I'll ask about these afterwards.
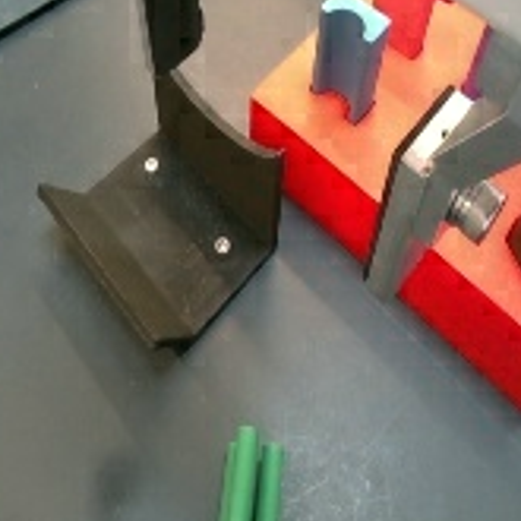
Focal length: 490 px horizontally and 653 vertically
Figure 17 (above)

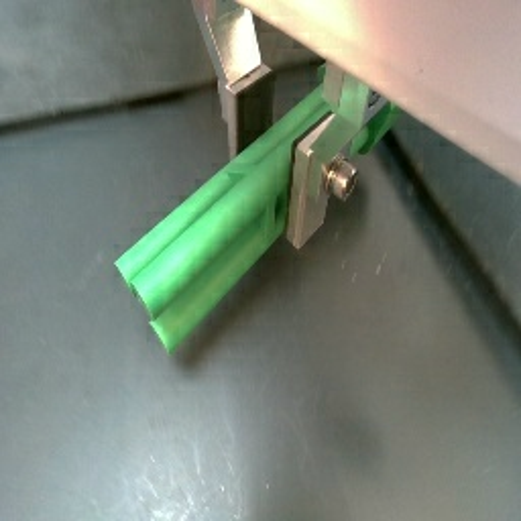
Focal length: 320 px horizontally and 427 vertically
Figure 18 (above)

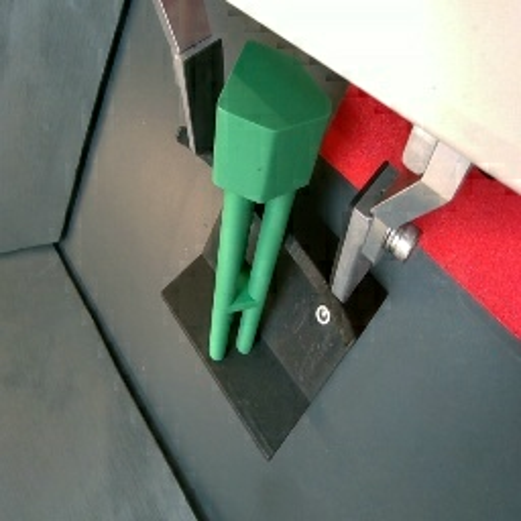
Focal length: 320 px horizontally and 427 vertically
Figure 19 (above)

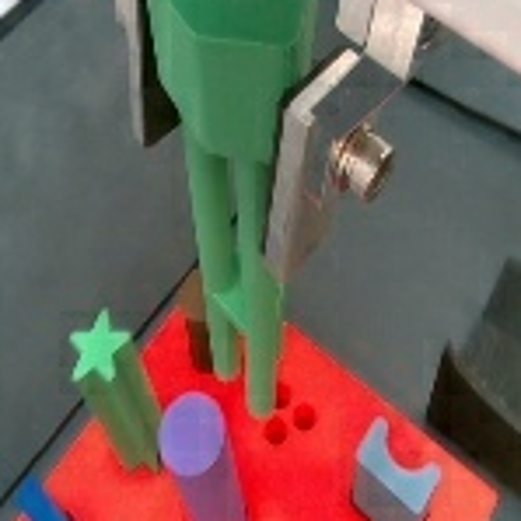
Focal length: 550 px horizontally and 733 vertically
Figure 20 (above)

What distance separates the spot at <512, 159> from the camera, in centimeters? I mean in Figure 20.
52.1
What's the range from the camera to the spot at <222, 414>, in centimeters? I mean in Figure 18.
12.6
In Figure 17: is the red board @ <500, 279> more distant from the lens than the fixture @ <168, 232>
no
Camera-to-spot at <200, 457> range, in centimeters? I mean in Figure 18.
11.9
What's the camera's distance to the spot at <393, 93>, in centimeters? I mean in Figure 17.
34.4
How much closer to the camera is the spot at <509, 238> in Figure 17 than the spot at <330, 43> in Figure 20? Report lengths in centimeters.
27.2
